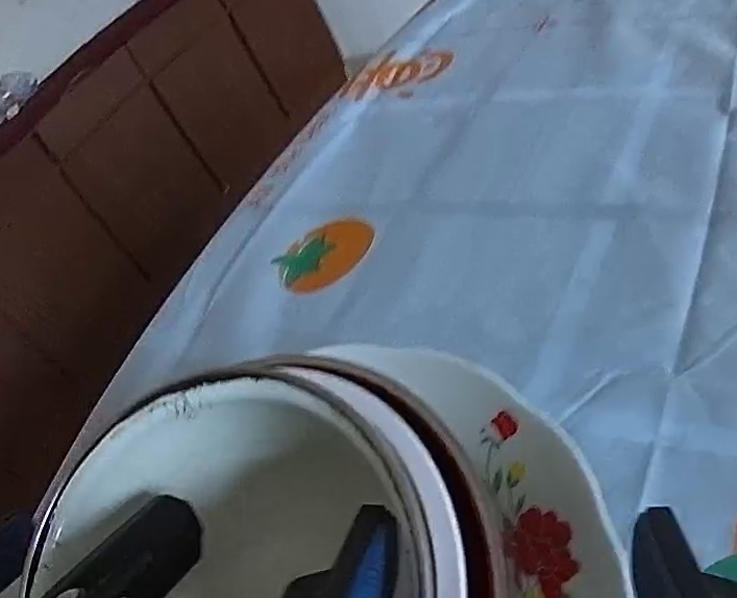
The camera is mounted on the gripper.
sensor-to-surface at (562, 498) distance (cm): 14.2
camera range to the surface at (465, 281) (cm): 27.4
the surface at (189, 474) distance from lens (cm): 15.5
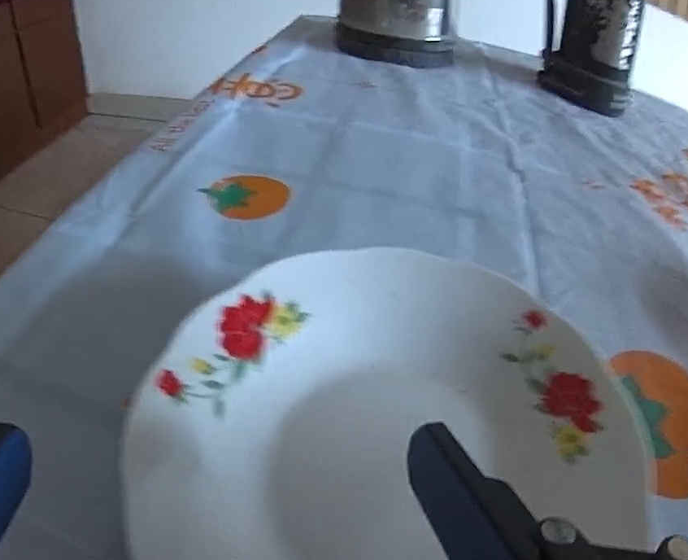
sensor-to-surface at (476, 348) distance (cm): 20.3
camera range to the surface at (424, 382) (cm): 20.6
the surface at (61, 356) distance from lens (cm): 19.8
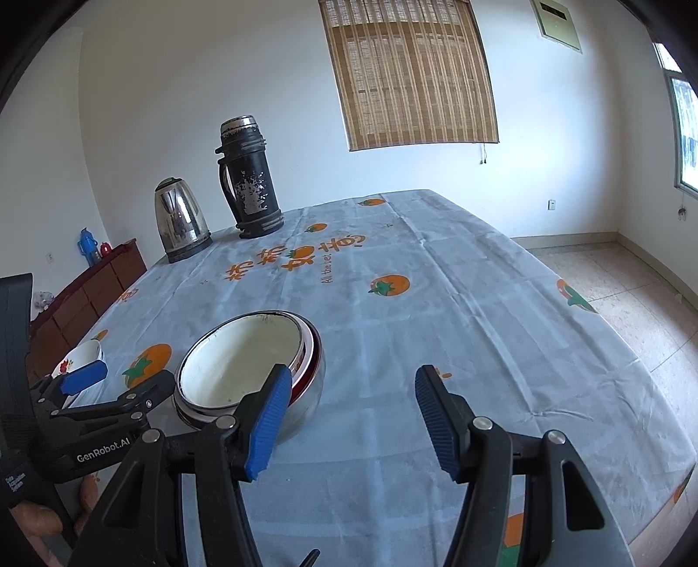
sensor-to-surface at (385, 130) distance (cm): 163.9
camera range to the surface at (391, 140) (cm): 168.0
the surface at (237, 273) distance from lens (cm): 48.4
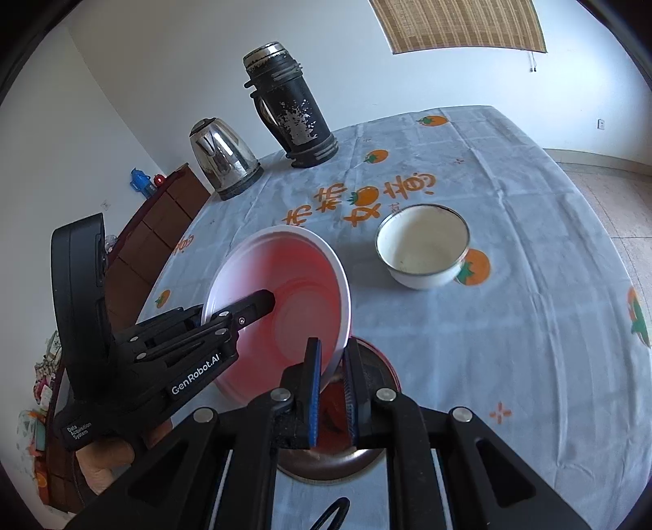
sensor-to-surface at (468, 96) distance (cm): 117.4
camera range to the surface at (513, 213) (cm): 27.2
the surface at (240, 373) distance from lens (cm): 16.1
